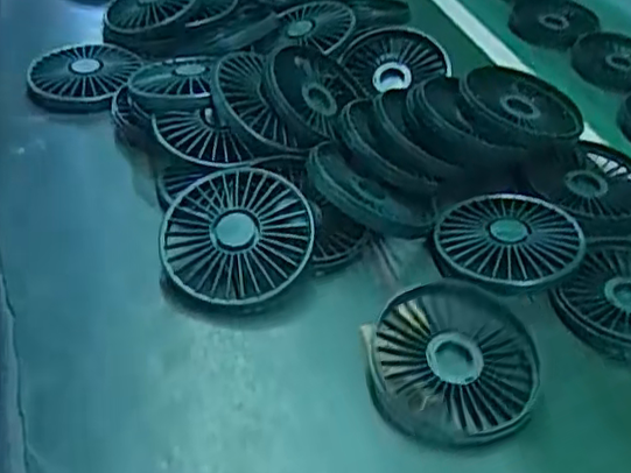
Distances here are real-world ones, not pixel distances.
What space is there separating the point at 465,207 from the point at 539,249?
2.23 inches

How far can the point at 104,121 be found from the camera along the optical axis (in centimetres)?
54.2

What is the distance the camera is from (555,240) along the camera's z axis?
43.7cm

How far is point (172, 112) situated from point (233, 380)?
20.4cm

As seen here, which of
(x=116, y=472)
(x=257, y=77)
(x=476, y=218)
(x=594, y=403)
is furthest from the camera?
(x=257, y=77)

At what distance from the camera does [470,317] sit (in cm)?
39.6

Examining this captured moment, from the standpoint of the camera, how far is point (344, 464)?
0.337 m

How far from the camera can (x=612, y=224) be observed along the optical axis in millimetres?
465

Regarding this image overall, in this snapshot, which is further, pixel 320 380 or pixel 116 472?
pixel 320 380

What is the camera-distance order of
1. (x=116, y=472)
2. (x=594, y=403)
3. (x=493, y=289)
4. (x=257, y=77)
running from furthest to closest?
(x=257, y=77)
(x=493, y=289)
(x=594, y=403)
(x=116, y=472)

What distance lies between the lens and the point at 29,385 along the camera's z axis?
1.202ft

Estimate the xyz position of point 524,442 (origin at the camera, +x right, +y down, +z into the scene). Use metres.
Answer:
(0.099, 0.097, 0.344)

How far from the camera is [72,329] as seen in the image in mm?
393

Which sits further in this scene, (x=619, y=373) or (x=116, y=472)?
(x=619, y=373)

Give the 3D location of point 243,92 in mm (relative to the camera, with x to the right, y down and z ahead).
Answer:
(-51, -101, 511)

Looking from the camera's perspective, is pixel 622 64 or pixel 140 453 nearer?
pixel 140 453

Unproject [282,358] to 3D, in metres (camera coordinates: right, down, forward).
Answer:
(-0.017, 0.064, 0.384)

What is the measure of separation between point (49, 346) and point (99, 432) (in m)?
0.069

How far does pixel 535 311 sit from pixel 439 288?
0.187ft

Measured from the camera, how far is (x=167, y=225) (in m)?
0.425

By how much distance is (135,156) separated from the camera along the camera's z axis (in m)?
0.511

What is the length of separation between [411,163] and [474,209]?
0.051 meters

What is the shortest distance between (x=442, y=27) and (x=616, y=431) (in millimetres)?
601
